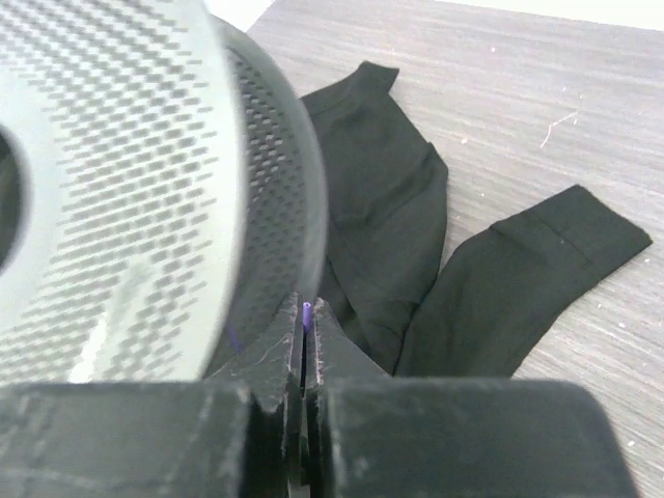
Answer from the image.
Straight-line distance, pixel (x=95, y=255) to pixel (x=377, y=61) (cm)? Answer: About 58.6 centimetres, straight-line.
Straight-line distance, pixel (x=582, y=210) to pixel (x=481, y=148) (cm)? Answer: About 12.8 centimetres, straight-line.
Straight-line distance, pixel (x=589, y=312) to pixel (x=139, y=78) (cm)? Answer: About 39.3 centimetres, straight-line.
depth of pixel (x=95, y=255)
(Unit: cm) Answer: About 11.5 centimetres from the camera.
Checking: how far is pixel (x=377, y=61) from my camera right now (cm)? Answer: About 62.5 centimetres.
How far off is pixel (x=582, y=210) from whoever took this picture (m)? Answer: Looks like 0.418 metres.
